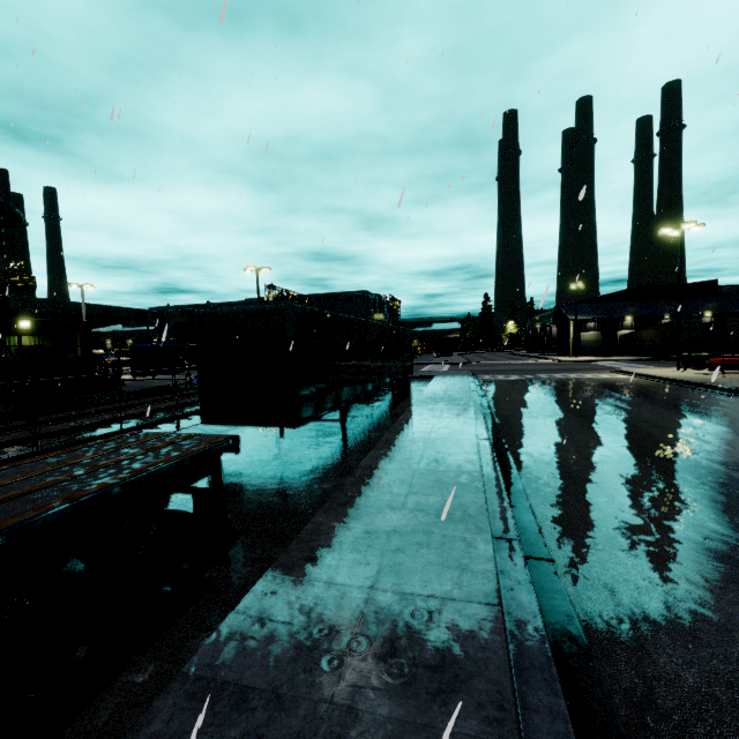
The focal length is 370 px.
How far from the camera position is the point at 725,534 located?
5141mm

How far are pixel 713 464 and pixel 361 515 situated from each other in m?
7.85

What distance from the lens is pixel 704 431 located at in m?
10.7

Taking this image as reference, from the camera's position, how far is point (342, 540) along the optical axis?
477 cm

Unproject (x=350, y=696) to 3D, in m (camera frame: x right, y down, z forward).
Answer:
(-0.14, 2.34, 2.64)

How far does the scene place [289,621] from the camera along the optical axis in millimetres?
3389

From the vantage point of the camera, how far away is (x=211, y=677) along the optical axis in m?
2.84

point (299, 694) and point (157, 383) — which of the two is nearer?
point (299, 694)

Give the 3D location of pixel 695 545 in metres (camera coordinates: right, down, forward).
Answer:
(4.31, 2.33, 4.88)

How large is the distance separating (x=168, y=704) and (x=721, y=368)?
3451cm

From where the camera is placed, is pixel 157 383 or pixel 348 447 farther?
pixel 157 383

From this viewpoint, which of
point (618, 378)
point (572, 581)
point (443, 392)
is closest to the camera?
point (572, 581)

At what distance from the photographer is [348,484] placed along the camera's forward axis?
22.1 feet

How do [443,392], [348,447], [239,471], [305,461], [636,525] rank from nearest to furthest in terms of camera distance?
[636,525] → [239,471] → [305,461] → [348,447] → [443,392]

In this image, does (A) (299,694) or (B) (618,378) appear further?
(B) (618,378)

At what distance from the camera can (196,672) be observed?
2.88 metres

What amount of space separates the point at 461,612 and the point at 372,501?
2.64m

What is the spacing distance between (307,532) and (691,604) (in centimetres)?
433

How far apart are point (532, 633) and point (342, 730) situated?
67.9 inches

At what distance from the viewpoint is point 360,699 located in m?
2.62

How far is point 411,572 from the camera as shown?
13.4ft

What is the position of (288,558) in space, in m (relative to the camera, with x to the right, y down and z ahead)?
(-0.97, 2.26, 4.42)

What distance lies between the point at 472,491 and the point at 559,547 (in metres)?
1.56
